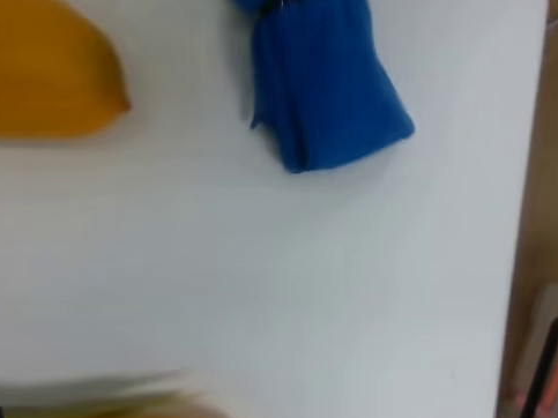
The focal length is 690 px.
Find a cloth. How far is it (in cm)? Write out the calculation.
Position in the image: (328, 101)
Endpoints: (255, 87), (383, 71)
Span in the image = √((383 - 255)² + (87 - 71)²) = 129 px
Actual span ≈ 5.7 cm
Distance from the camera = focal length · actual span / span in the image = 690 · 5.7 / 129 = 30.5 cm
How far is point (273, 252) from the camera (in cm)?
35.8
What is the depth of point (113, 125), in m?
0.344
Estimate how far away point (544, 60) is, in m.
1.068
